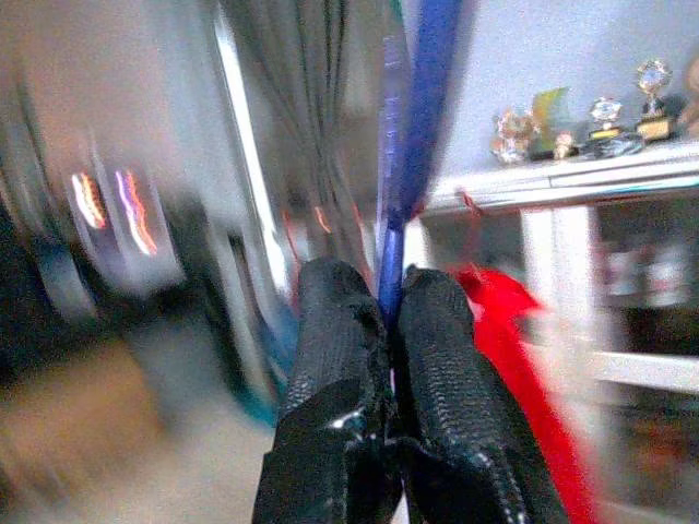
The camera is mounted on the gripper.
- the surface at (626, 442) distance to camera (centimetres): 90.3
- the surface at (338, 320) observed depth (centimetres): 7.3
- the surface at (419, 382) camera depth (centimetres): 6.3
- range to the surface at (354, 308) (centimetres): 7.7
